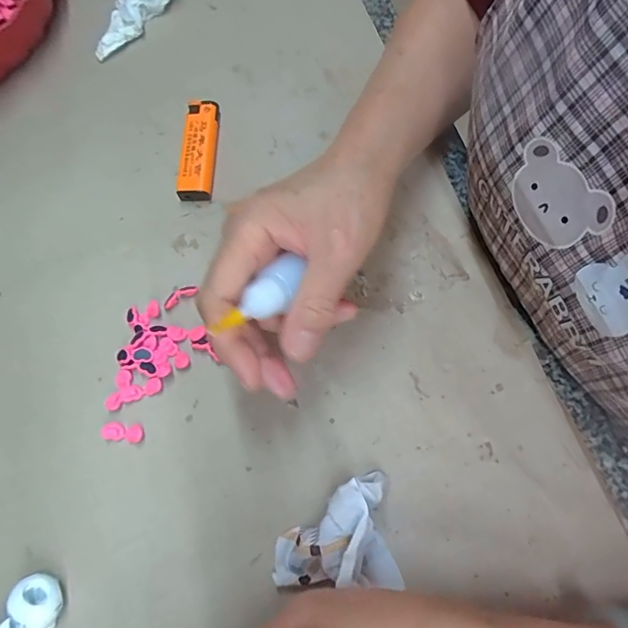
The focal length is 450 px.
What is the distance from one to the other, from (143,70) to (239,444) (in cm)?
31.1

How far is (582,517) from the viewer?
0.790 feet

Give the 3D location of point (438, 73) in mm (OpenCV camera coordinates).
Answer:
(77, -150, 270)

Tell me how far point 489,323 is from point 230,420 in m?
0.167

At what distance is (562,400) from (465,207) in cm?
14.0

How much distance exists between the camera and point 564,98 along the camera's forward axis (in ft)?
0.597

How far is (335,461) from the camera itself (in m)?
0.258

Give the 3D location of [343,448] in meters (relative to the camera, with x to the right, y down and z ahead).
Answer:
(0.017, 0.074, 0.260)

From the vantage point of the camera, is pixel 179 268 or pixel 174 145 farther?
pixel 174 145

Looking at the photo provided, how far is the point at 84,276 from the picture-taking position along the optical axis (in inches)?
12.31

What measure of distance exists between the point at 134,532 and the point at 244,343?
0.136 meters

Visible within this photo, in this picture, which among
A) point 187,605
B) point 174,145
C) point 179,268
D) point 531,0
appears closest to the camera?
point 531,0

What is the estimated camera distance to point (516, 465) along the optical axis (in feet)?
0.820

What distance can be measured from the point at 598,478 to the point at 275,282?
20.8 cm

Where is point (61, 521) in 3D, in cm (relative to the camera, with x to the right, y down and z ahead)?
(-13.9, 11.4, 26.5)

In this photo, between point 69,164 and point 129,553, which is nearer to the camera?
point 129,553

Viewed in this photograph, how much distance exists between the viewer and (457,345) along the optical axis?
0.277 metres

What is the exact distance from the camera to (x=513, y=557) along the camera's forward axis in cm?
23.7

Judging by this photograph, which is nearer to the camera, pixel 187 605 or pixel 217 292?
pixel 217 292

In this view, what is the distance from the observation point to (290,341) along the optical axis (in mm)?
214

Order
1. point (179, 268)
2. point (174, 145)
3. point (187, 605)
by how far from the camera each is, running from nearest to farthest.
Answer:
point (187, 605) < point (179, 268) < point (174, 145)

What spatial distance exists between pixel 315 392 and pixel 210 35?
320 mm

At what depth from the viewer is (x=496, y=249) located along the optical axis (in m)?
0.264
